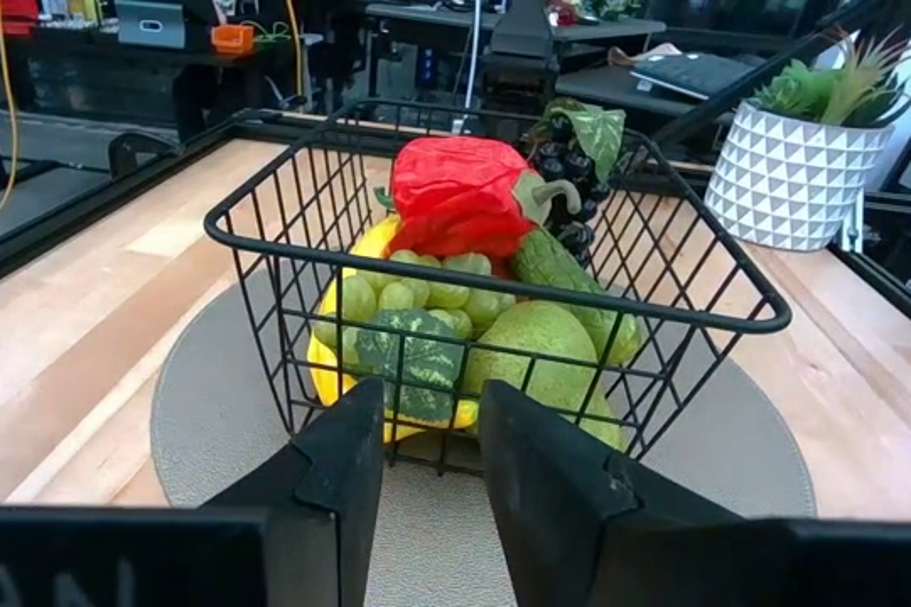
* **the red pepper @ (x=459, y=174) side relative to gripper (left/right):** Right.
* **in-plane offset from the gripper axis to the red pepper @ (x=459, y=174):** Right 0.031 m, up 0.022 m.
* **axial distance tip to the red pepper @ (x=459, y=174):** 0.217 m.
